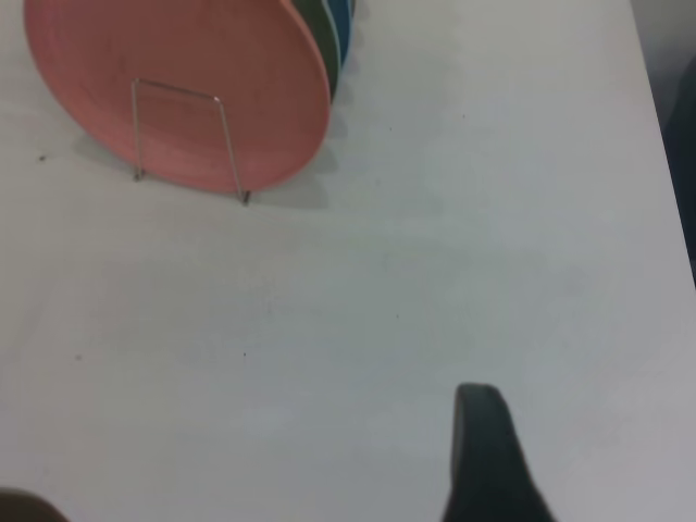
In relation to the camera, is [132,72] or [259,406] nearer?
[259,406]

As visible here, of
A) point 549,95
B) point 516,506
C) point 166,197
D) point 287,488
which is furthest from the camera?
point 549,95

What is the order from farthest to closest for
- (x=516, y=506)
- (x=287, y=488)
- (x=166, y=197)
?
(x=166, y=197) → (x=287, y=488) → (x=516, y=506)

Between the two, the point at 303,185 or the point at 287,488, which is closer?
the point at 287,488

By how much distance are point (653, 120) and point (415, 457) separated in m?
0.401

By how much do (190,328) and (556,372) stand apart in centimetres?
25.8

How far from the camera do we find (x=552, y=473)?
433mm

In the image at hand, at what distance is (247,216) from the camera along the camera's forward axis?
1.675 feet

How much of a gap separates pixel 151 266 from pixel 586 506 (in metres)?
0.334

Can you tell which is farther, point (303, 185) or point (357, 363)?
point (303, 185)

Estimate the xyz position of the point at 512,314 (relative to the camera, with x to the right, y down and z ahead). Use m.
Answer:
(0.127, 0.036, 0.492)

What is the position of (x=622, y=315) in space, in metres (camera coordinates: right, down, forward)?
(0.211, 0.037, 0.503)

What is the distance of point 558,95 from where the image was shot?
62.2 centimetres

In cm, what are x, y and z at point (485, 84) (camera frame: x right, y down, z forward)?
(13.3, -17.0, 61.8)

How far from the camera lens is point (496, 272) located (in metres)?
0.510

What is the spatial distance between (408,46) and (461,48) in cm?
5.2

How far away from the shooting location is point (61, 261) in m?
0.472

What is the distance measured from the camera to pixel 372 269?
499 millimetres

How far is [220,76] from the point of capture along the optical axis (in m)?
0.460

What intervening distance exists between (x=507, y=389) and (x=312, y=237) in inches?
7.12

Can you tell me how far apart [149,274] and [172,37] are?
0.163 metres

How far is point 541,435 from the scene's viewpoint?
1.462 ft

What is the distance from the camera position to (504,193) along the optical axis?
552 millimetres
